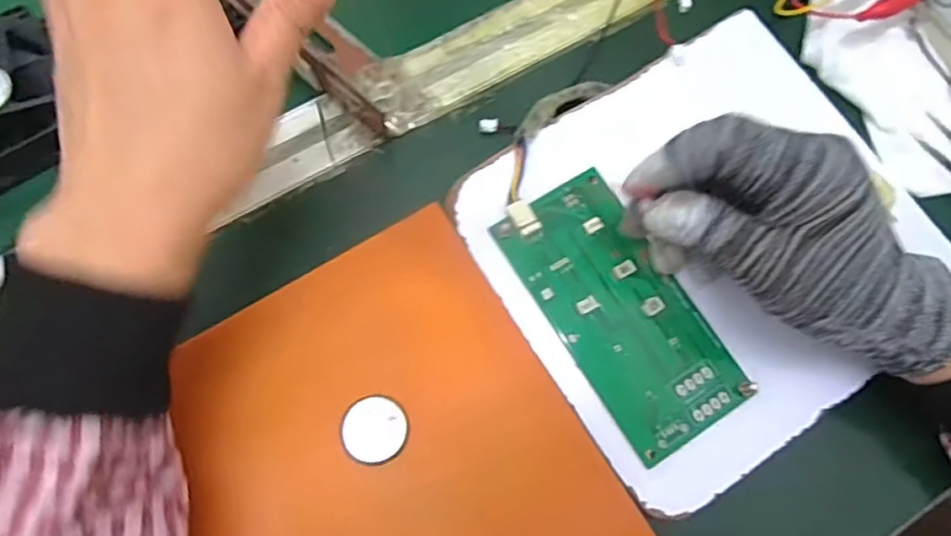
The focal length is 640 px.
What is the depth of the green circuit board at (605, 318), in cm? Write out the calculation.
Edge pixels: (545, 193), (705, 430)
Physical size ≈ 13.8 cm
Apparent size = sqrt((705 - 545)^2 + (430 - 193)^2) = 286 px
Distance from the camera = focal length * physical size / apparent size = 640 * 13.8 / 286 = 30.9 cm
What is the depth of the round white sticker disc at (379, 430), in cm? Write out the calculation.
Edge pixels: (374, 395), (374, 466)
Physical size ≈ 3.2 cm
Apparent size = 466 - 395 = 71 px
Distance from the camera = focal length * physical size / apparent size = 640 * 3.2 / 71 = 28.8 cm
